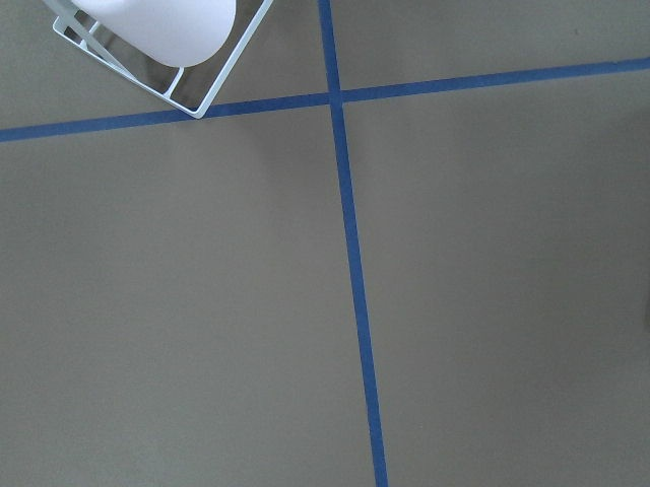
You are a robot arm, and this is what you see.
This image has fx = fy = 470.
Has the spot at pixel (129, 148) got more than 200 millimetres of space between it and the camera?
yep

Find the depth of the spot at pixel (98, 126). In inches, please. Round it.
~15 inches

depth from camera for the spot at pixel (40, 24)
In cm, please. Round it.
~38 centimetres

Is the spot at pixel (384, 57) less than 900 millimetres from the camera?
yep

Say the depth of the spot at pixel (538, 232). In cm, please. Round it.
~39 centimetres

